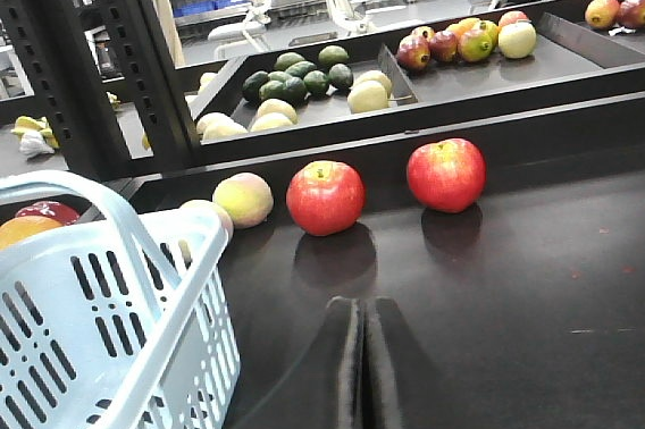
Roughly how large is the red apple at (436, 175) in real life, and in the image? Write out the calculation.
Real span ≈ 9.6 cm
Edge pixels: (407, 175), (485, 175)
Span in pixels = 485 - 407 = 78 px
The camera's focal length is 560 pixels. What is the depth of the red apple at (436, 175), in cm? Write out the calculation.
Depth = focal length * real span / span in pixels = 560 * 9.6 / 78 = 68.9 cm
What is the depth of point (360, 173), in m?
0.81
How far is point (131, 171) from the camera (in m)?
0.91
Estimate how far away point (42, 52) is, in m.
0.78
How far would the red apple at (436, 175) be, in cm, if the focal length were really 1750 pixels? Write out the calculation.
Depth = focal length * real span / span in pixels = 1750 * 9.6 / 78 = 215.4 cm
